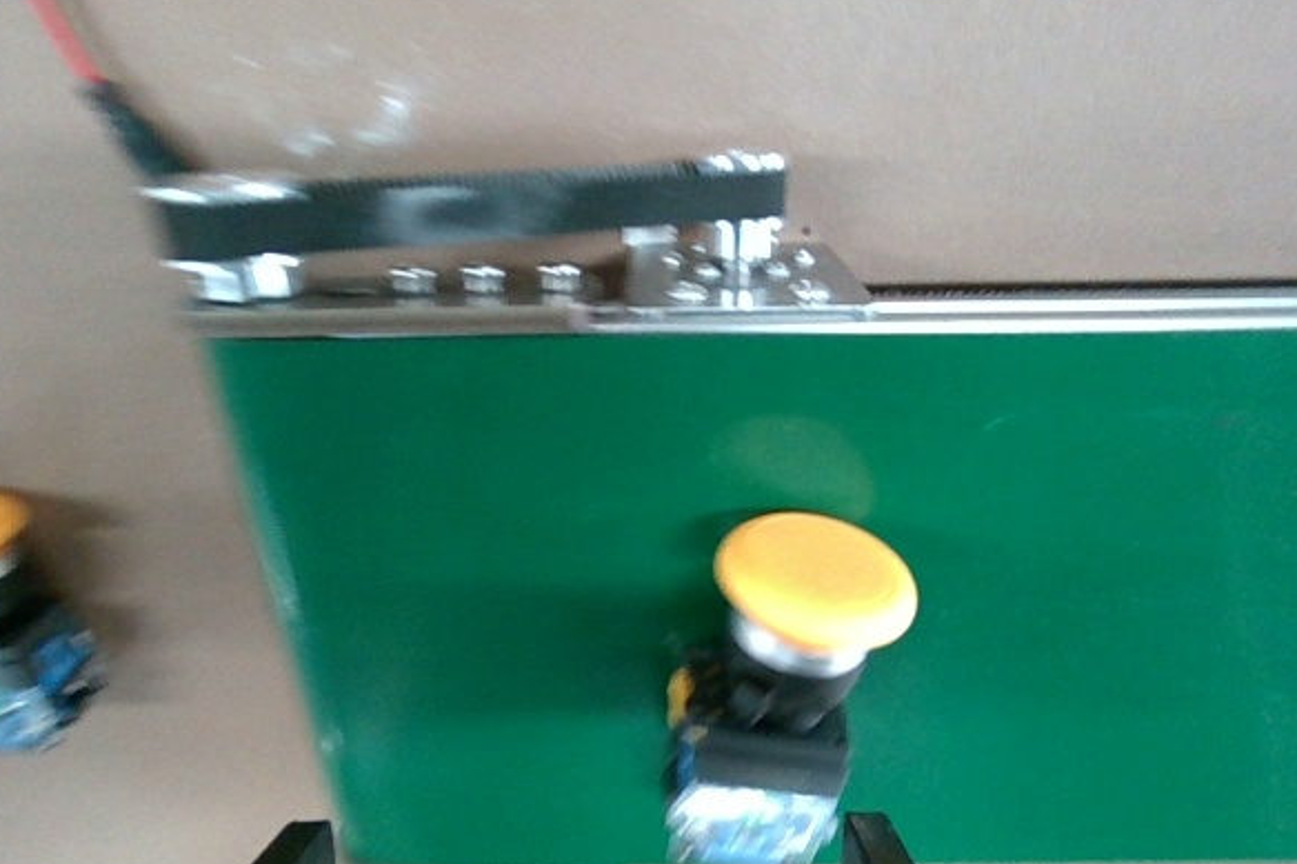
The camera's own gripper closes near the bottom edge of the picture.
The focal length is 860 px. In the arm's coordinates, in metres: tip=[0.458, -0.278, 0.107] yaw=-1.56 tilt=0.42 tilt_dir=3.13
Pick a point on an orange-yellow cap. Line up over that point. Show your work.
Orange-yellow cap: at (807, 578)
Going straight down, the gripper lands at: (606, 682)
Offset right in the picture ≈ 0.043 m
Offset up in the picture ≈ 0.036 m
Picture right, in the arm's axes = (cos(yaw), sin(yaw)) = (cos(-1.56), sin(-1.56)) = (0.011, -1.000)
Picture up, in the arm's axes = (-sin(yaw), cos(yaw)) = (1.000, 0.011)
Move = offset right * picture right + offset up * picture up = 0.043 * (0.011, -1.000) + 0.036 * (1.000, 0.011) = (0.036, -0.043) m
Target = tip + move = (0.458, -0.278) + (0.036, -0.043) = (0.494, -0.321) m
Distance to move = sqrt(0.036^2 + (-0.043)^2) = 0.056 m
Lined up already (within 0.02 m)? 0.056 >= 0.02, so no
